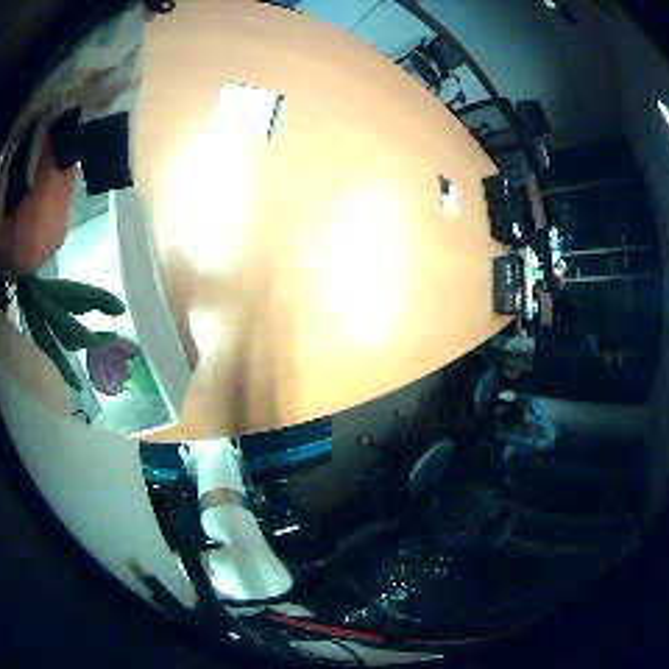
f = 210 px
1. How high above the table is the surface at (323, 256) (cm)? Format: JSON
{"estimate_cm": 0}
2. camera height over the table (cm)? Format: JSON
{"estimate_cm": 41}
